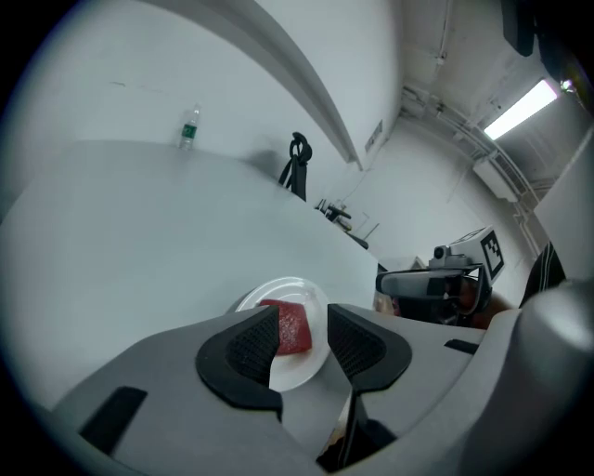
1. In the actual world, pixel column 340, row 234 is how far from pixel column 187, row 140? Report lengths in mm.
846 mm.
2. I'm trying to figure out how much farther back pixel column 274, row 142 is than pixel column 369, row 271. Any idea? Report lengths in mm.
476 mm.
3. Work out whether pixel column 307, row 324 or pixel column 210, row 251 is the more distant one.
Pixel column 210, row 251.
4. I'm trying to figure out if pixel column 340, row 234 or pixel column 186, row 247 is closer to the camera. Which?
Pixel column 186, row 247.
